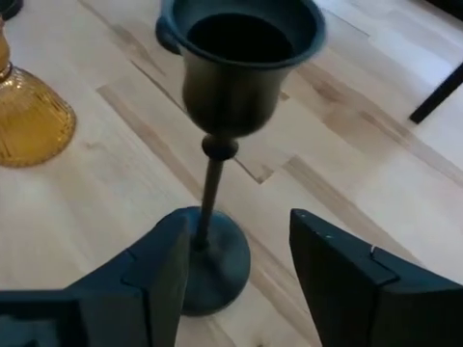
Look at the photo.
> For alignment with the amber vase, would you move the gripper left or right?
left
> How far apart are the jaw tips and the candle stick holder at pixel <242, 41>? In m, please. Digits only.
0.06
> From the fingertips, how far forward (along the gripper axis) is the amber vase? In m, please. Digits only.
0.11
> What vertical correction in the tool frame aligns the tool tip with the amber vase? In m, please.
up by 0.02
